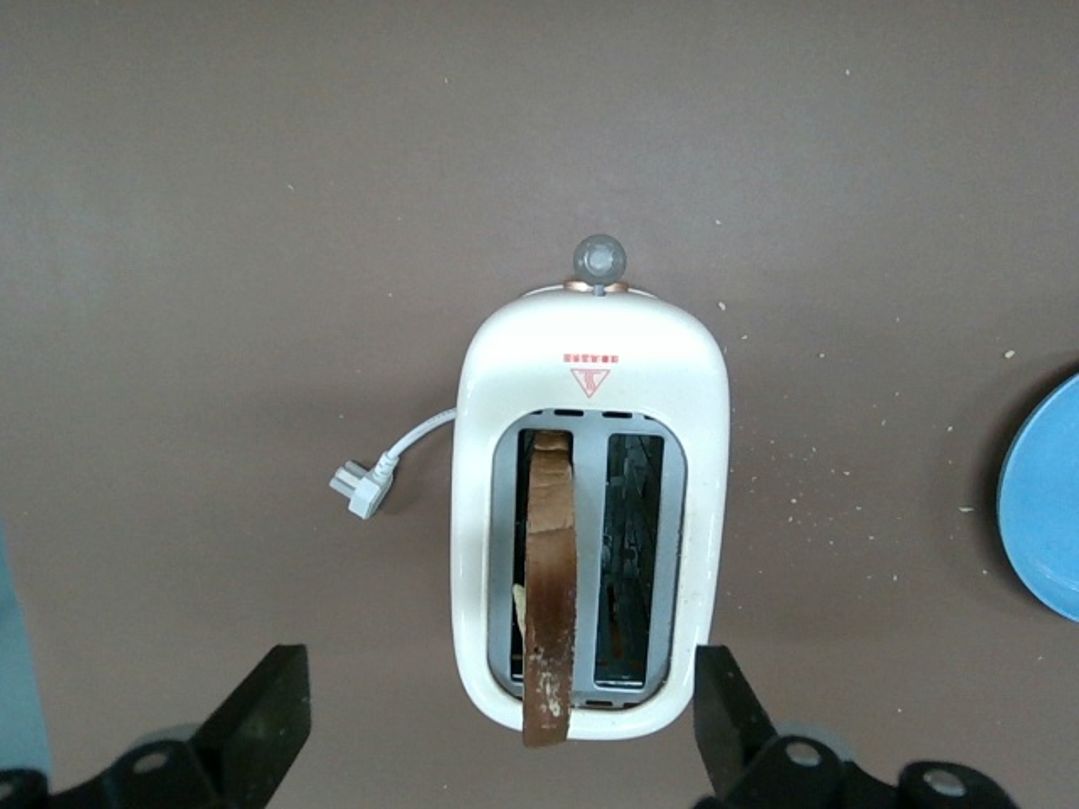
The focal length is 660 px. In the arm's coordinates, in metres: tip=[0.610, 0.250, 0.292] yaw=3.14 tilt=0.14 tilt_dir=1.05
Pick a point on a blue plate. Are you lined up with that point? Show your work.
Blue plate: at (1039, 481)
Going straight down, the gripper lands at: (534, 522)
Gap right in the image ≈ 0.326 m
Gap up in the image ≈ -0.049 m (measured in the arm's xy plane; from this camera angle, the point appears above the landing spot)
Image right, in the arm's axes = (cos(yaw), sin(yaw)) = (cos(3.14), sin(3.14)) = (-1.000, 0.002)
Image up, in the arm's axes = (-sin(yaw), cos(yaw)) = (-0.002, -1.000)
Move = gap right × image right + gap up × image up = 0.326 × (-1.000, 0.002) + (-0.049) × (-0.002, -1.000) = (-0.326, 0.050) m
Target = tip + move = (0.610, 0.250) + (-0.326, 0.050) = (0.284, 0.300) m
Distance to move = √((-0.326)² + 0.050²) = 0.330 m
Lined up (within 0.02 m)? 0.330 ≥ 0.02, so no
